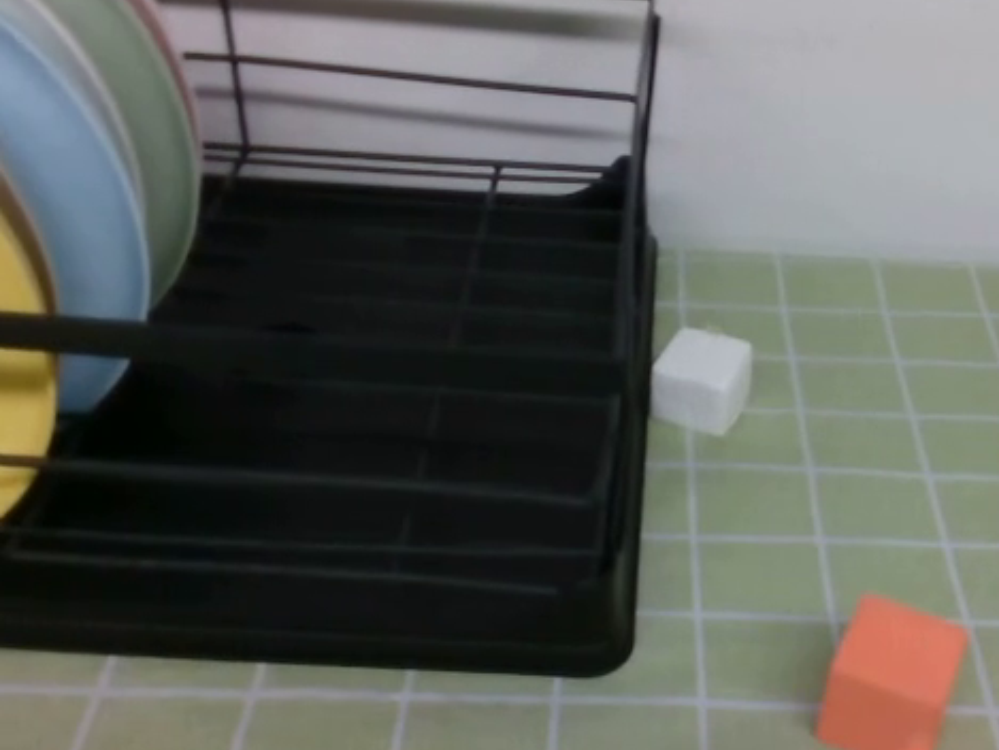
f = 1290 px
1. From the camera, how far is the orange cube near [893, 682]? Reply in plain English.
Around 16.3 in.
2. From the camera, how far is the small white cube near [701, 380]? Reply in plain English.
Around 22.1 in.
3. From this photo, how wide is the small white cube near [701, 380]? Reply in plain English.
The small white cube near [701, 380]: about 1.8 in.
